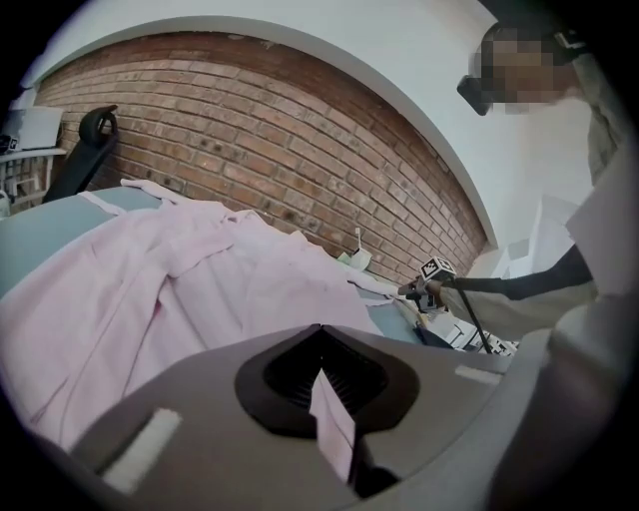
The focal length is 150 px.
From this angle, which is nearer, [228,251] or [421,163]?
[228,251]

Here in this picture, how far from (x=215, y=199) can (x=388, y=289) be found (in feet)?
2.55

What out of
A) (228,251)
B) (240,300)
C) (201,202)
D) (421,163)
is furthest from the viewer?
(421,163)

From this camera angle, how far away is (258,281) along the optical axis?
0.807ft

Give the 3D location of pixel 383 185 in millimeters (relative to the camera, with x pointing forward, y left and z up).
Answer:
(576, -276, 291)

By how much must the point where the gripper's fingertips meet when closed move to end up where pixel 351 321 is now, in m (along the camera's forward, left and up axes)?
(0.157, -0.055, -0.076)

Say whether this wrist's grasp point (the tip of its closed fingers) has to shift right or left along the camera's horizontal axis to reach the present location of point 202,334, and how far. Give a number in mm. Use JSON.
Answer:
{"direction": "left", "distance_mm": 132}

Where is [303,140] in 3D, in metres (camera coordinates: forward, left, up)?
(0.456, 0.055, 0.401)

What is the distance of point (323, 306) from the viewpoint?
26.7 centimetres

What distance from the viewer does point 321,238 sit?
2.024 feet

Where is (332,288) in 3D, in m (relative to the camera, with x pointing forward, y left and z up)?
(0.327, -0.032, -0.078)

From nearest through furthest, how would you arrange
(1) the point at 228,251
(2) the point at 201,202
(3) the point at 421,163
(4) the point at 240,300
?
(4) the point at 240,300 < (1) the point at 228,251 < (2) the point at 201,202 < (3) the point at 421,163

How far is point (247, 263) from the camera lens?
0.28 meters

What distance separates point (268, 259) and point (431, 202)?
825 millimetres

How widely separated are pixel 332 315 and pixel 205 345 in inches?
7.87

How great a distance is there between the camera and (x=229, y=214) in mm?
423

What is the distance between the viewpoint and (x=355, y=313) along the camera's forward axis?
29.2 centimetres

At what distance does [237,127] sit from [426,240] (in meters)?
1.02

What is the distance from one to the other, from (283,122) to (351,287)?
0.58m

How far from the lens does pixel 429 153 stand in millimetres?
546

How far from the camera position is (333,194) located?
0.56m

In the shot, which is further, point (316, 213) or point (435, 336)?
point (316, 213)

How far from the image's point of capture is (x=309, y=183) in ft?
1.71

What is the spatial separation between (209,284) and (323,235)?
0.48 m

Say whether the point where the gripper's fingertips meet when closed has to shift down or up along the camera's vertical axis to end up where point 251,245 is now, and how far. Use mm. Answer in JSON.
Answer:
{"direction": "up", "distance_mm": 75}

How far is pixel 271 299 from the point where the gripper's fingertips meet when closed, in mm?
143

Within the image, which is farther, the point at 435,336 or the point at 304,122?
the point at 304,122
